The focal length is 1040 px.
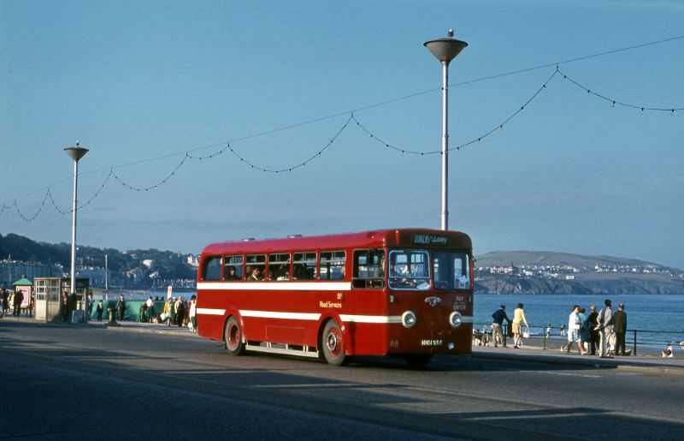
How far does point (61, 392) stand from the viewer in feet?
53.9

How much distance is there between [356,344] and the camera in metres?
23.3

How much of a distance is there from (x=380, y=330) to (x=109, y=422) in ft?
34.6

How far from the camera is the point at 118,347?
103 feet

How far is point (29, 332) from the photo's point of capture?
42.0 m

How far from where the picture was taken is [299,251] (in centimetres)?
2538

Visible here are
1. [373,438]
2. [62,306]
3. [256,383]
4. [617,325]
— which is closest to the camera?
[373,438]

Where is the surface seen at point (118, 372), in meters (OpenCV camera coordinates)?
(-4.45, 3.01, 20.58)

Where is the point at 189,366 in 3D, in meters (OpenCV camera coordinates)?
(-3.39, 3.23, 22.98)

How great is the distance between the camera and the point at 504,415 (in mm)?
13562

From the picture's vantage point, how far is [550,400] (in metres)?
16.1

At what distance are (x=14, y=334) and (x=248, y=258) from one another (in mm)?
16102

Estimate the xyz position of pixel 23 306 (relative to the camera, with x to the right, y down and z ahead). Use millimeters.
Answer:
(-21481, 5767, 69812)

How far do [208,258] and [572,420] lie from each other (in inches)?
719

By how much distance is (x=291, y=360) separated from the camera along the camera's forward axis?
26.4 m

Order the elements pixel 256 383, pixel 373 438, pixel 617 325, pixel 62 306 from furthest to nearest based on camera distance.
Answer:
pixel 62 306, pixel 617 325, pixel 256 383, pixel 373 438

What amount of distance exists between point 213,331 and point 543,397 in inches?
583

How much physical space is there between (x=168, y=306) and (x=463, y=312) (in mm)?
33507

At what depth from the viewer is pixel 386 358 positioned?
2844cm

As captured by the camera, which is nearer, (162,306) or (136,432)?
(136,432)

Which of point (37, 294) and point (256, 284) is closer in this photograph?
point (256, 284)

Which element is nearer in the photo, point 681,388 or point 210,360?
point 681,388

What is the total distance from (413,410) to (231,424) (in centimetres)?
287
